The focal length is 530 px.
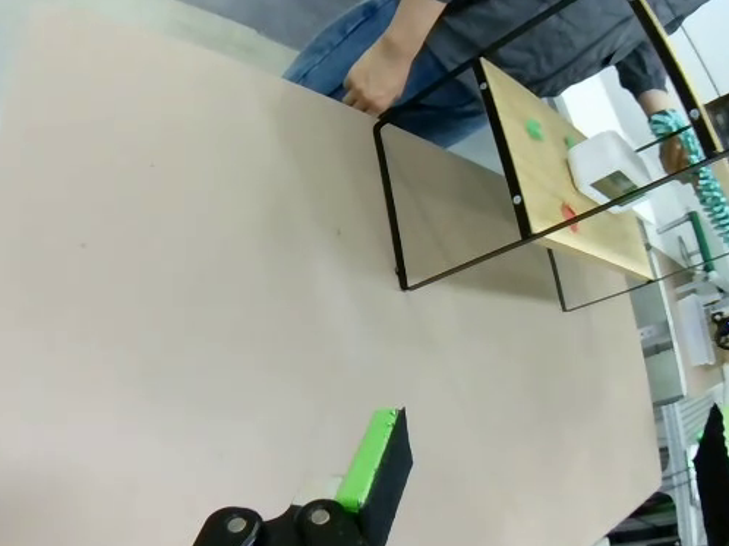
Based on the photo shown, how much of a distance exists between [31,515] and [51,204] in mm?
216

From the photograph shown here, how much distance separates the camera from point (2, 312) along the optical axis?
10.96 inches

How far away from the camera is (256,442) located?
0.404 m

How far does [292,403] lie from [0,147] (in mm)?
316

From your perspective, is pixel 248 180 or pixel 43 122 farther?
pixel 248 180

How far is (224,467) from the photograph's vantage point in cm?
37.2

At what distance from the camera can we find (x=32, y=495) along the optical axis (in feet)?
0.822

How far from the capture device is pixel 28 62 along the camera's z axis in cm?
34.6

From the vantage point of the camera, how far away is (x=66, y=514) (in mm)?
263

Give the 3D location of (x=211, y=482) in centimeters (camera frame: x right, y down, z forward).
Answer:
(-11.2, 15.5, 35.8)

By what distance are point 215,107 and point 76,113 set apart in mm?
153

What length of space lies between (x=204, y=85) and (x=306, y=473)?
38.3 centimetres

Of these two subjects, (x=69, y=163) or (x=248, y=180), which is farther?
(x=248, y=180)

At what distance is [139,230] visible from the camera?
0.392m

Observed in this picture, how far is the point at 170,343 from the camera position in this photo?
379 mm

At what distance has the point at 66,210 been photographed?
343 mm

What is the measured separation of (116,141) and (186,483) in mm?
279

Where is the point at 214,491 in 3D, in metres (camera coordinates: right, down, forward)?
(-0.110, 0.162, 0.357)

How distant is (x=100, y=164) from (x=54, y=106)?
6.4 centimetres

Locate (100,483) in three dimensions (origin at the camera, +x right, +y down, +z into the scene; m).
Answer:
(-0.168, 0.135, 0.290)
